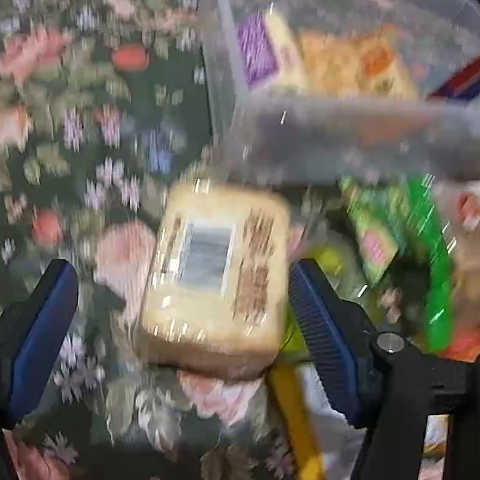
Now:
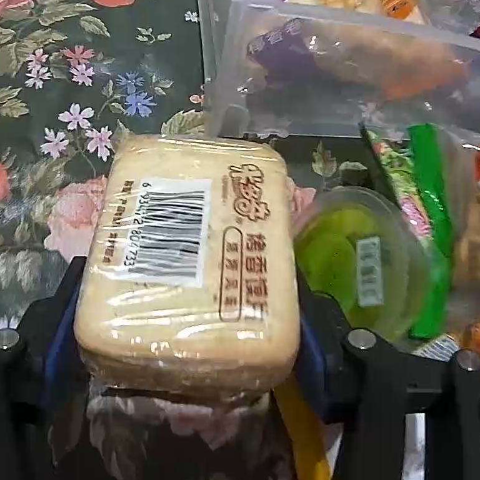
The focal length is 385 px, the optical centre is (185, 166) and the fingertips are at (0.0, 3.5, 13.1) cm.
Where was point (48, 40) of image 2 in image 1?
[79, 103]
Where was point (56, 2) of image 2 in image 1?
[81, 64]
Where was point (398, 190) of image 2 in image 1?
[360, 229]
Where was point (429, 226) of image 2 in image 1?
[383, 258]
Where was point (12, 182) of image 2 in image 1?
[63, 227]
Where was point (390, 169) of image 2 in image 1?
[356, 212]
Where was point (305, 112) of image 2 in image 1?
[295, 164]
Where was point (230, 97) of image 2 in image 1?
[235, 154]
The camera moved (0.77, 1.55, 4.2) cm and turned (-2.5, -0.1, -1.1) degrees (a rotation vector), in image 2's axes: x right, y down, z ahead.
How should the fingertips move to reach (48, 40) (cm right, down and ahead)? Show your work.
Same point in image 1: (79, 103)
Lens distortion: too large to triangulate
Estimated depth: about 18.8 cm
Right of the camera: about -7.3 cm
Down from the camera: about -6.7 cm
Offset = (right, down, depth) - fingertips = (-7.3, -6.7, 18.8) - (0.0, 3.5, 13.1) = (-7.3, -10.2, 5.7) cm
Between the fingers? no
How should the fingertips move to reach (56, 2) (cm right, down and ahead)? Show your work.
Same point in image 1: (81, 64)
Lens distortion: too large to triangulate
Estimated depth: about 20.8 cm
Right of the camera: about -7.8 cm
Down from the camera: about -9.9 cm
Offset = (right, down, depth) - fingertips = (-7.8, -9.9, 20.8) - (0.0, 3.5, 13.1) = (-7.8, -13.4, 7.7) cm
Between the fingers? no
